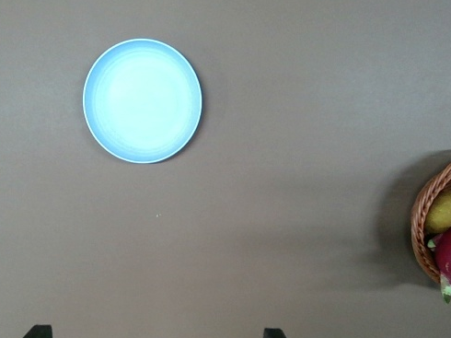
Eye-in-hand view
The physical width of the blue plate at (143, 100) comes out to 20.3 cm.
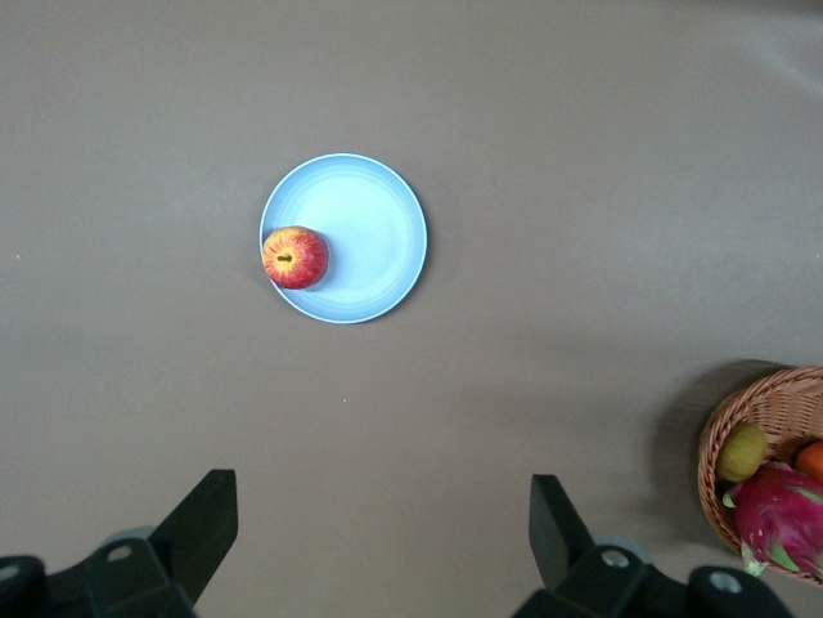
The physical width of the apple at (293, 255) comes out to 7.3 cm.
